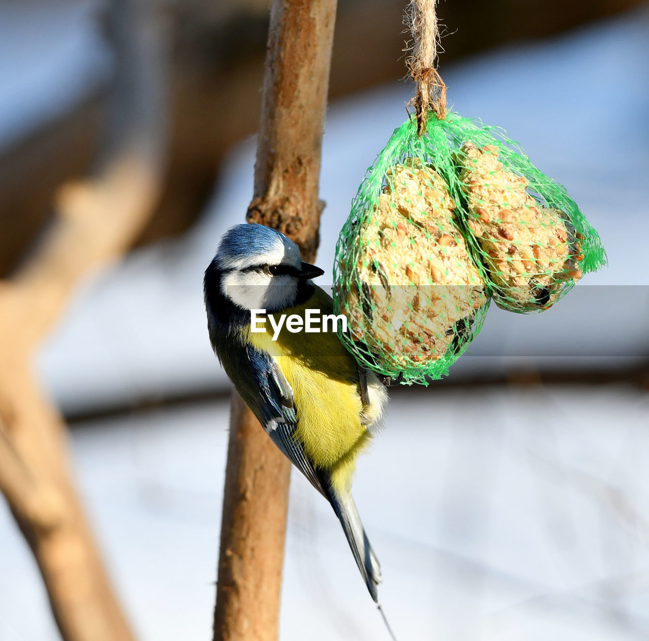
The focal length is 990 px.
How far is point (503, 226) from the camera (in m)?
0.263
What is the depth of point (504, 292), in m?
0.269
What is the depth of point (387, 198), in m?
0.266
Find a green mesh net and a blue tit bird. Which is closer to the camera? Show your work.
Green mesh net: at (450, 247), depth ≈ 26.3 cm
Blue tit bird: at (294, 369), depth ≈ 30.3 cm
Compare the depths: 26.3 < 30.3
Closer: green mesh net
